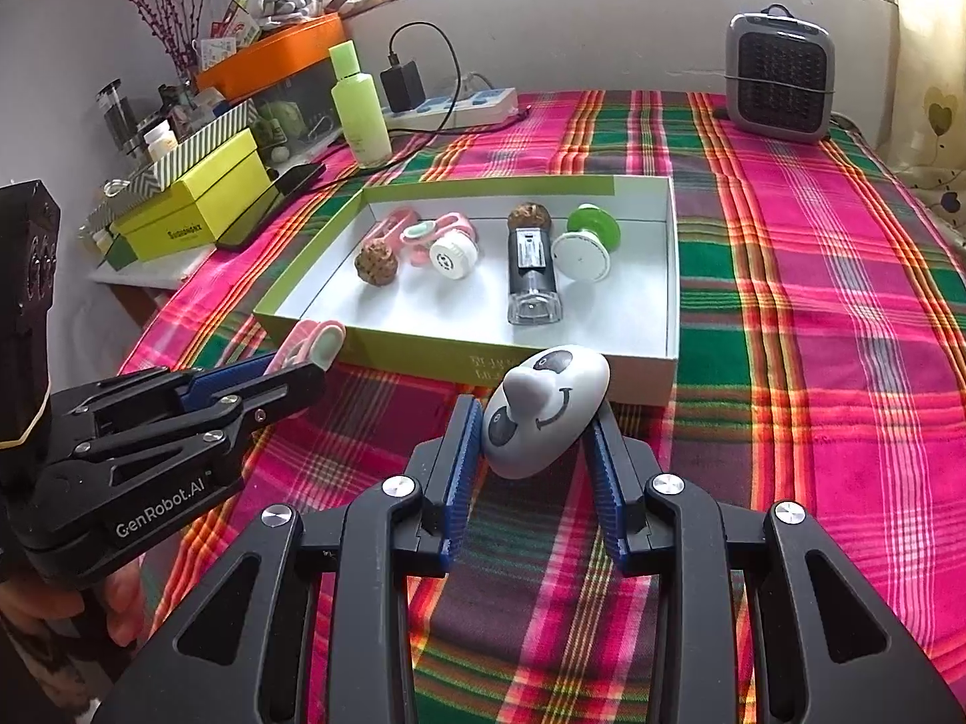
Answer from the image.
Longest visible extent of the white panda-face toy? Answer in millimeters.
43
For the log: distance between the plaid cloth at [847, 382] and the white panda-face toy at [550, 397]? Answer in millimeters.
163
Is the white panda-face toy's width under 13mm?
no
